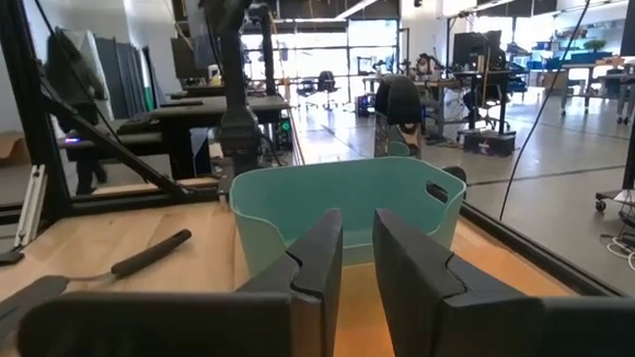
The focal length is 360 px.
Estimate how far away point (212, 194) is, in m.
0.760
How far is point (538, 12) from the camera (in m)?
5.251
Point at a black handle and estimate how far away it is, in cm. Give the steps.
Pixel: (154, 253)
Edges: (113, 274), (190, 235)
Size in pixels = √((190 − 113)² + (274 − 235)²) = 86 px
Real size ≈ 12.2 cm
Distance = focal length × real size / size in pixels = 360 × 12.2 / 86 = 51.1 cm
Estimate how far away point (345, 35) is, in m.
5.301
